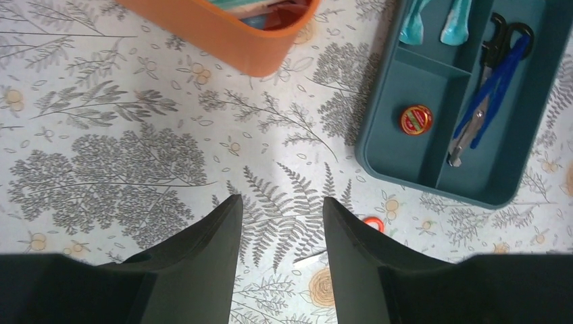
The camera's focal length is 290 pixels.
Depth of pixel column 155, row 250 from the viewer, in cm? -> about 8.0 centimeters
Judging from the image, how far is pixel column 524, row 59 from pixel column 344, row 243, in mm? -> about 306 millimeters
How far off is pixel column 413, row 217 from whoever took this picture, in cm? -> about 28.1 centimeters
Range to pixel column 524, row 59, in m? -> about 0.277 meters
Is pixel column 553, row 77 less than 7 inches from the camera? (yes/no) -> no
